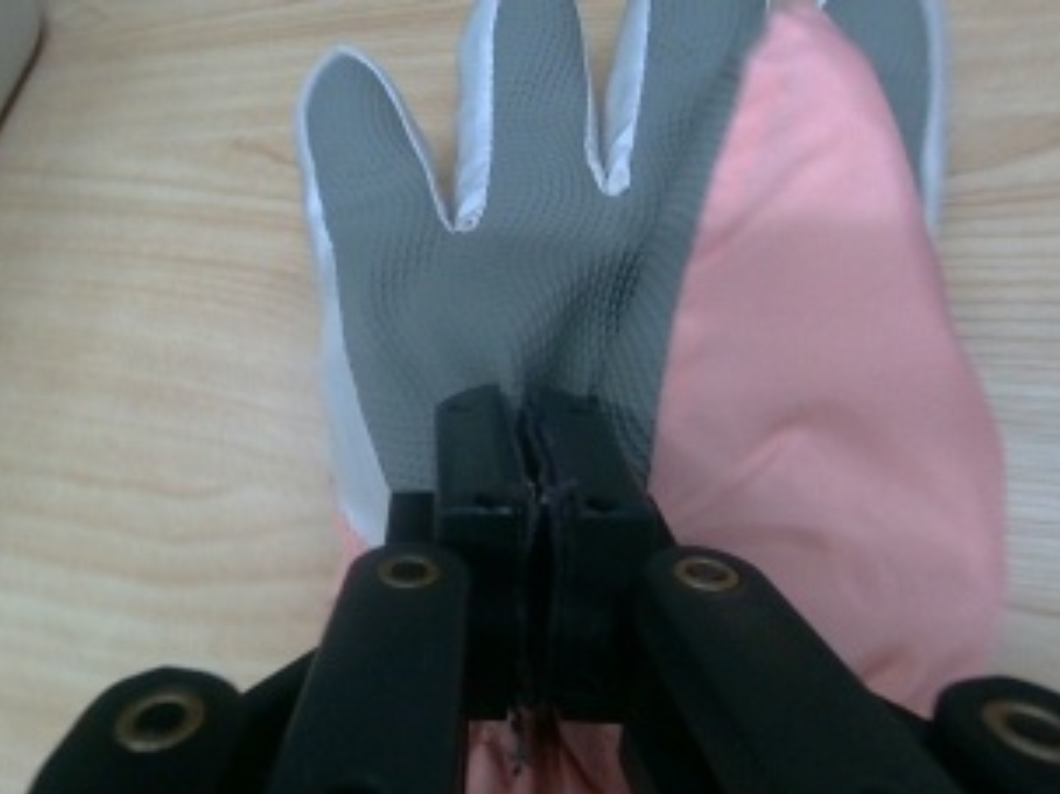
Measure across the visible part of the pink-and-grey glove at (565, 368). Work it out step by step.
Actual size ≈ 10.3 cm
Edges: (332, 392), (948, 330)
Size in the image = √((948 - 332)² + (392 - 330)²) = 619 px
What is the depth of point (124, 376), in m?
0.18
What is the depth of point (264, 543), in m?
0.15
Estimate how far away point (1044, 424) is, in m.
0.13
